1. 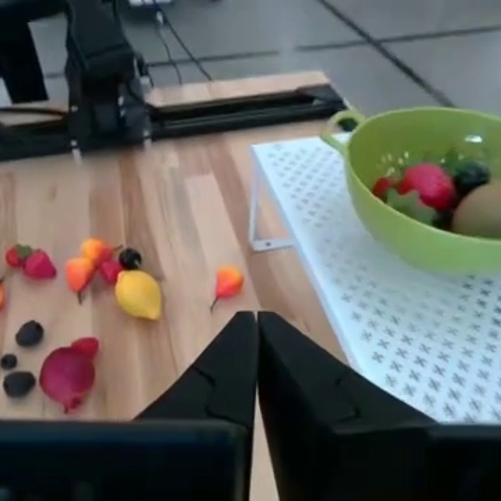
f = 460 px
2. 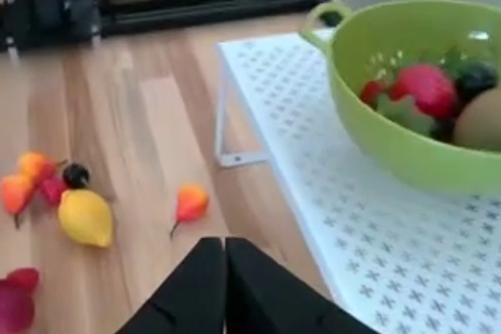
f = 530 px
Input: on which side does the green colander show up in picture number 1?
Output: Right
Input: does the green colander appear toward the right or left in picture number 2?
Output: Right
